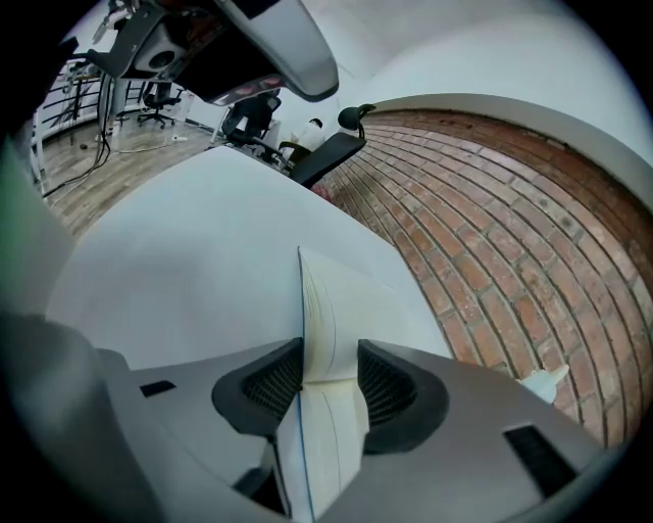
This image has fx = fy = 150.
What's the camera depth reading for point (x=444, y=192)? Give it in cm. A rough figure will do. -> about 46 centimetres
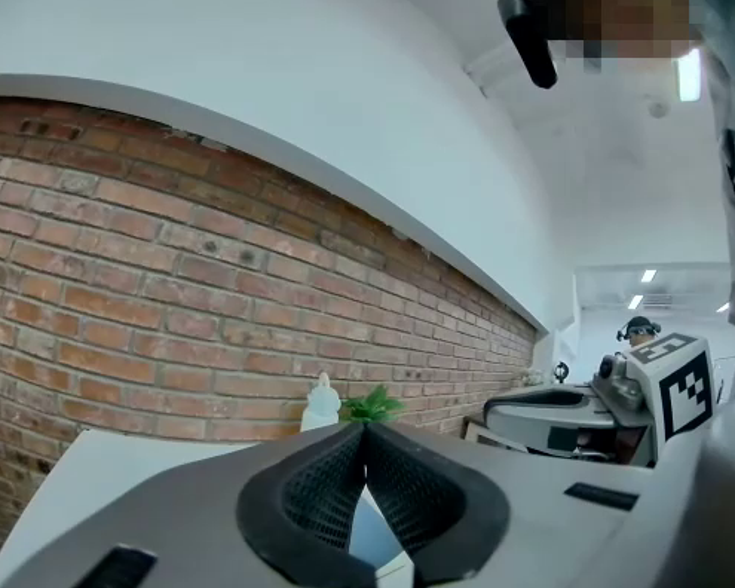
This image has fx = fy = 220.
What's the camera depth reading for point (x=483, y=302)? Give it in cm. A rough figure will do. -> about 123 centimetres
